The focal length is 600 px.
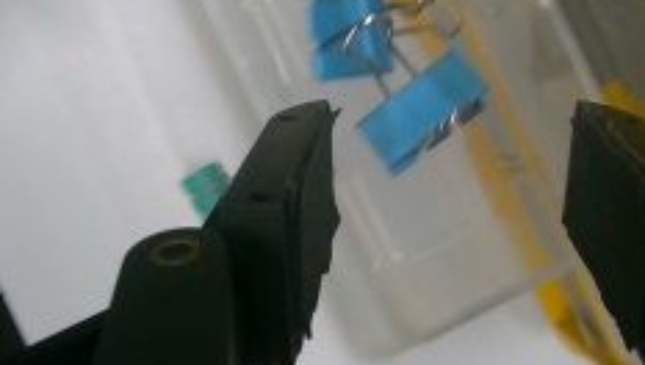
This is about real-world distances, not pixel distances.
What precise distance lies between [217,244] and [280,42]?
1.190 feet

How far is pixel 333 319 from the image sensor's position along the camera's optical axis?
0.44 metres

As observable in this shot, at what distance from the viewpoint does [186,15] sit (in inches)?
16.93

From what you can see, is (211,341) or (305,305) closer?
(211,341)

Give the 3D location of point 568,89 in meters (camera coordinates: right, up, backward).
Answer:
(0.065, 0.024, -0.150)

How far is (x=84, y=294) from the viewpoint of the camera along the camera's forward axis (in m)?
0.44

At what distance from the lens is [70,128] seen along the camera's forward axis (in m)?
0.44

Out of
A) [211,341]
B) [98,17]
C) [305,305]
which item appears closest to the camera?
[211,341]

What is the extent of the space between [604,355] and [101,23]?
0.39 meters

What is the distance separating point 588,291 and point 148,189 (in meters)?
0.29

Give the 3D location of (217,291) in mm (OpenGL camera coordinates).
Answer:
(-11, -11, -67)

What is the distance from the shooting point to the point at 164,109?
434 mm

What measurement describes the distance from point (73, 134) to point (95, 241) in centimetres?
7.6

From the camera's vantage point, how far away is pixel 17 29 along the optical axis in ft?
1.42

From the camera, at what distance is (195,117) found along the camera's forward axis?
0.43 m

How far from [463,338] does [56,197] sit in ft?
0.99

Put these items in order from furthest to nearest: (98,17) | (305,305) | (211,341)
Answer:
(98,17) > (305,305) > (211,341)

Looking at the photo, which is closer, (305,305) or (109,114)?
(305,305)

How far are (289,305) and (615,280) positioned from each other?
47 mm

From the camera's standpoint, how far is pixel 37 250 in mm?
441

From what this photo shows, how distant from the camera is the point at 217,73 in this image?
0.43m

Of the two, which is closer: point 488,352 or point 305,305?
point 305,305

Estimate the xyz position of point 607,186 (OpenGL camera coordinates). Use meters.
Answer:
(0.043, -0.001, -0.085)
